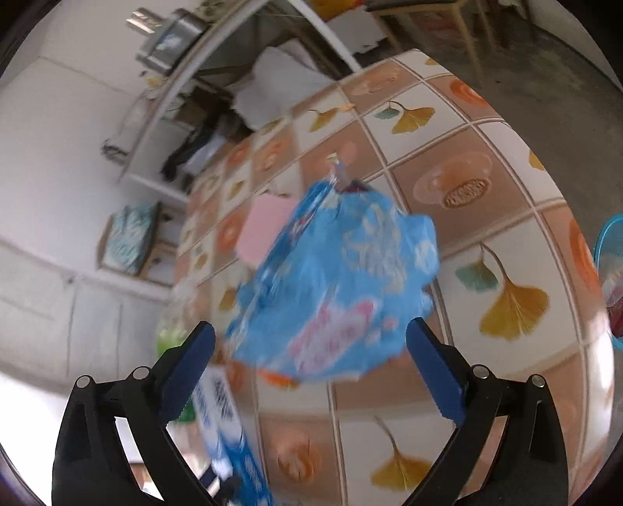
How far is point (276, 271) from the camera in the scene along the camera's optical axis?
0.128 m

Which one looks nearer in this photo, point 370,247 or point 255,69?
point 370,247

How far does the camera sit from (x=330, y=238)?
0.398ft

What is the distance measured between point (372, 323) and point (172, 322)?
0.275 metres

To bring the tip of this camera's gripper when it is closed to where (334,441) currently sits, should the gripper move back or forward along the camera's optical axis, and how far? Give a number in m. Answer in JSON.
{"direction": "forward", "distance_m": 0.020}

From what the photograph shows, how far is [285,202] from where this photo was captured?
236 mm

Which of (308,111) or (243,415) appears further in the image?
(308,111)

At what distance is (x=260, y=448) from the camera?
0.190 m

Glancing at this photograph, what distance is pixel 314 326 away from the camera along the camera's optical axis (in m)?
0.128

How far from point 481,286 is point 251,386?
0.765 ft

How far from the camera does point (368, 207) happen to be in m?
0.121

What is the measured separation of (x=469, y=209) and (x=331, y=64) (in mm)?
1475

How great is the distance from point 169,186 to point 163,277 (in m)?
0.669

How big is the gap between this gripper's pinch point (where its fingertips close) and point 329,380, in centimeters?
8.0

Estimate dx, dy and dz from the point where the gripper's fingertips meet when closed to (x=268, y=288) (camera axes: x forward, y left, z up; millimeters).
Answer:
(1, 23, 19)

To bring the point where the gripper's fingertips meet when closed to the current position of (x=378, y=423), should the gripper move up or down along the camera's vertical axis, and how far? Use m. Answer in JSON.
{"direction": "down", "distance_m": 0.083}

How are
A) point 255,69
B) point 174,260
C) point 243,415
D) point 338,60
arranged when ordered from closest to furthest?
point 243,415
point 255,69
point 338,60
point 174,260

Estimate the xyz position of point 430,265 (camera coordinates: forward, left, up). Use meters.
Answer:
(0.123, -0.069, -0.005)

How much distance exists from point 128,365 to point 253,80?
1999 millimetres

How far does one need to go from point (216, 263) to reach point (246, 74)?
1462 millimetres

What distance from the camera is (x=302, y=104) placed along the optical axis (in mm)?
348

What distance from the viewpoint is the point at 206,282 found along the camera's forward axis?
36.0cm

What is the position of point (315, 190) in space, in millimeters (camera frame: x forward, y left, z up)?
(134, -4, 38)

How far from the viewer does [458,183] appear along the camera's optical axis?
0.154 meters

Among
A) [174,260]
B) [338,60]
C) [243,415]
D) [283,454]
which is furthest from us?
[174,260]

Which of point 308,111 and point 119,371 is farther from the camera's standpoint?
point 119,371

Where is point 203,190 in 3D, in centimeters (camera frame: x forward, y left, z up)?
(52.0, 25.2, 16.1)
